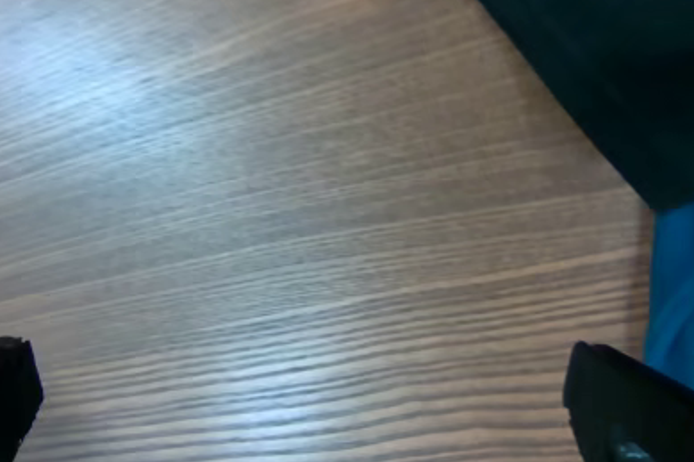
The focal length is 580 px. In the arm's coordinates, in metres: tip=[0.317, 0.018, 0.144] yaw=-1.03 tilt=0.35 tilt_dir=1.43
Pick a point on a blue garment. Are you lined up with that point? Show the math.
Blue garment: pixel (693, 298)
Where the gripper would land: (405, 165)
Error right in the image ≈ 0.108 m
Error up in the image ≈ -0.042 m
Image right, in the arm's axes = (cos(yaw), sin(yaw)) = (cos(-1.03), sin(-1.03)) = (0.515, -0.857)
Image up, in the arm's axes = (-sin(yaw), cos(yaw)) = (0.857, 0.515)
Move = error right × image right + error up × image up = 0.108 × (0.515, -0.857) + (-0.042) × (0.857, 0.515) = (0.020, -0.114) m
Target = tip + move = (0.317, 0.018) + (0.020, -0.114) = (0.337, -0.096) m
Length of the move = √(0.020² + (-0.114)²) = 0.116 m
Lined up (within 0.02 m)? 0.116 ≥ 0.02, so no
